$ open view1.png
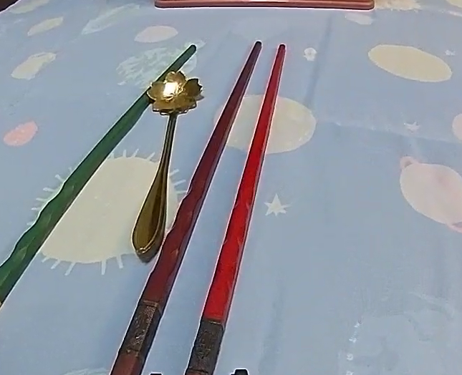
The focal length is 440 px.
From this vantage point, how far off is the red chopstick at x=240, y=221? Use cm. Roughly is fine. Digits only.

17

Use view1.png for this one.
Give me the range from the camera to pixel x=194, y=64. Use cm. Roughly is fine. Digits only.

27

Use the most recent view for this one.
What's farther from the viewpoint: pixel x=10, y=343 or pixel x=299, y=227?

pixel x=299, y=227

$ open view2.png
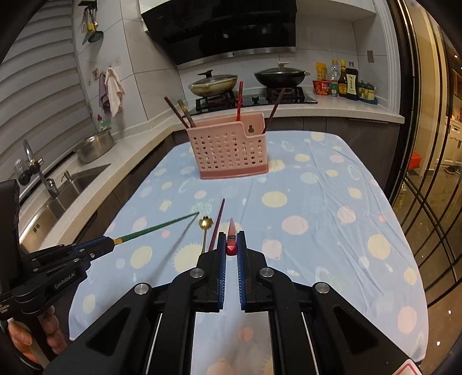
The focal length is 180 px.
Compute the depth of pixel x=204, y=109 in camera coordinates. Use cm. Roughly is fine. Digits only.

101

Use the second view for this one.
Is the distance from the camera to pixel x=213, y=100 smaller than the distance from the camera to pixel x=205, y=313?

No

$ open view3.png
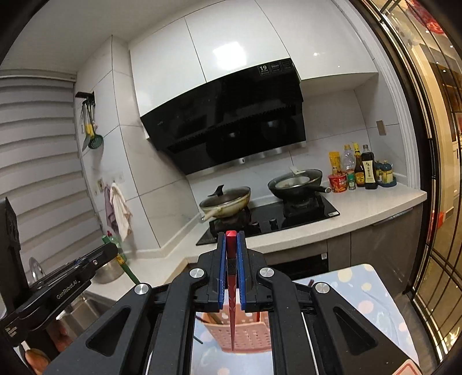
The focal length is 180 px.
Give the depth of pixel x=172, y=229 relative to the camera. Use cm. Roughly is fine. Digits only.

104

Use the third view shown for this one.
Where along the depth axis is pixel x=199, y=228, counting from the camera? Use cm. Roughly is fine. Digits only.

122

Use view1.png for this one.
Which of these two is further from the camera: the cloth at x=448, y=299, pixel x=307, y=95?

pixel x=307, y=95

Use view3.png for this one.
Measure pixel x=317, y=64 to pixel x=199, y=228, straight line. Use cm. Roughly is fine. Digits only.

125

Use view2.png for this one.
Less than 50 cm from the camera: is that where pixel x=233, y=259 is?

Yes

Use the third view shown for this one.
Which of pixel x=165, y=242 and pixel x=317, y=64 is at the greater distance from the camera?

pixel x=165, y=242

